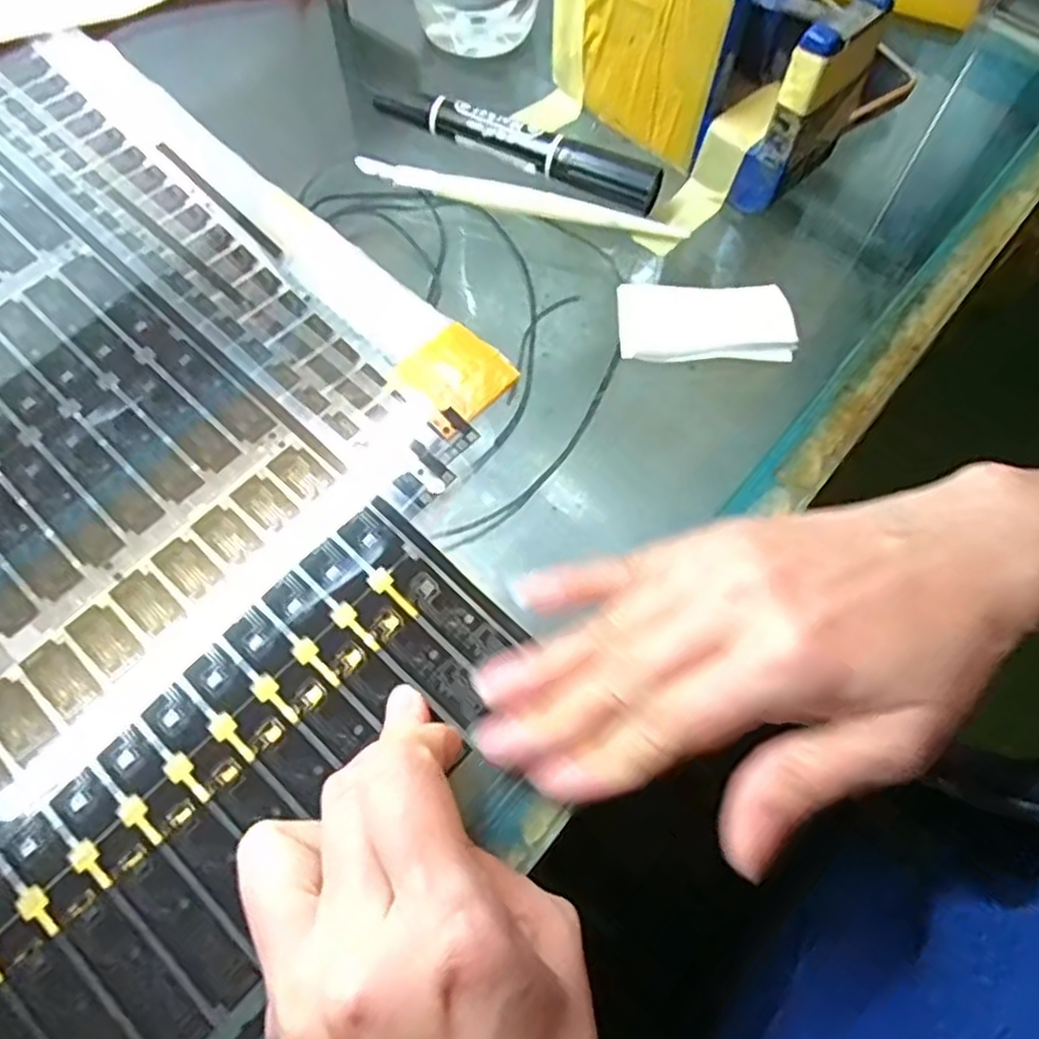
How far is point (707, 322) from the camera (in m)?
0.295
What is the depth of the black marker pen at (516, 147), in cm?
33.2
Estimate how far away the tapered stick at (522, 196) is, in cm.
32.6
